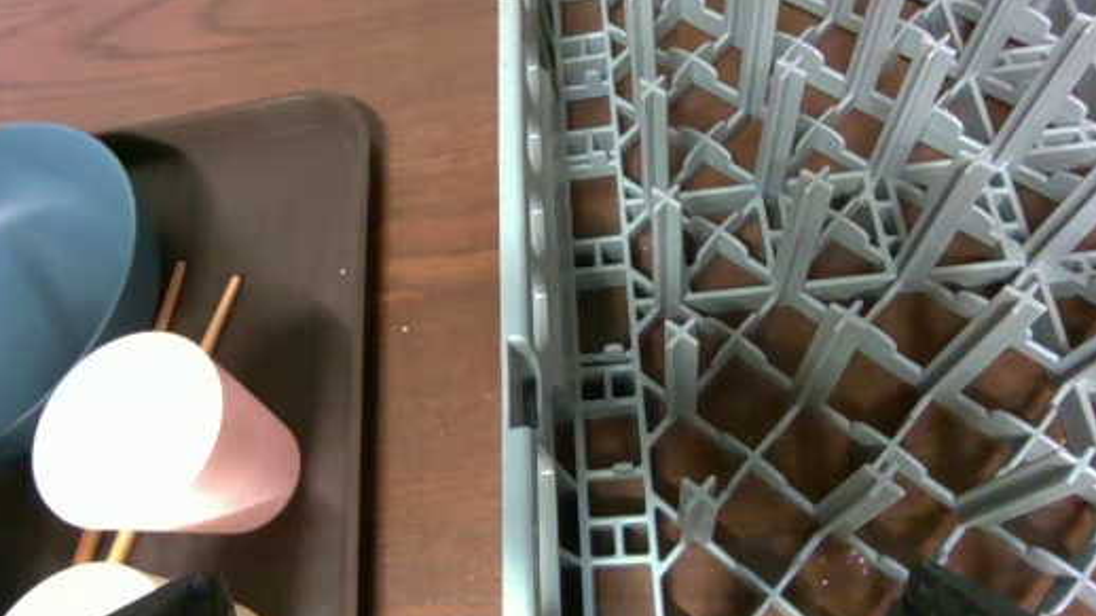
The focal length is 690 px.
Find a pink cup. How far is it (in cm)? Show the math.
Position in the image: (166, 454)
Opposite edges: (164, 529), (168, 332)
Apparent size = √((168 − 164)² + (529 − 332)²) = 197 px
Actual size ≈ 7.5 cm
Distance from the camera = focal length × actual size ÷ apparent size = 690 × 7.5 ÷ 197 = 26.3 cm
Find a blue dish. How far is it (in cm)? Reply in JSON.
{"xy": [20, 259], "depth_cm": 40.1}
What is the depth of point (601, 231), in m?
0.343
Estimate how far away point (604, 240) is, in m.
0.330
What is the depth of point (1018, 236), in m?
0.300
